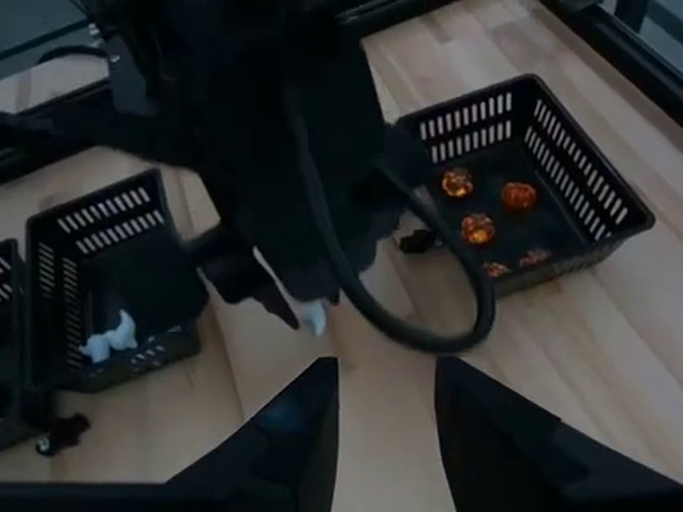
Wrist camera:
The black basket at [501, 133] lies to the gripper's right.
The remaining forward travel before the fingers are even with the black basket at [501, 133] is 13.2 in.
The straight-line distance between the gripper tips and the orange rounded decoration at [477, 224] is 11.5 in.
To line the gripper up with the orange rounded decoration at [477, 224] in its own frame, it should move 3.6 in to the right and 1.3 in down.
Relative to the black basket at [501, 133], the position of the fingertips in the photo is lower.
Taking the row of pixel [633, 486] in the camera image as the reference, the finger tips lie above it.
